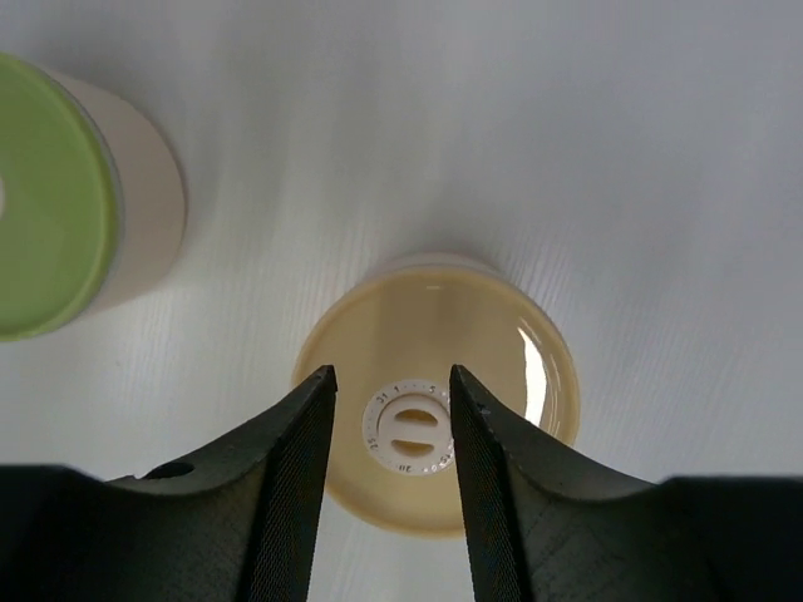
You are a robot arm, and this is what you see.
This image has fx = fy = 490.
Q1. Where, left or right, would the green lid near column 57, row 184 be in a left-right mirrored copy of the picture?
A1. right

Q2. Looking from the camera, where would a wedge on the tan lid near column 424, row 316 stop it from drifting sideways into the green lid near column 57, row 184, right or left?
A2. left

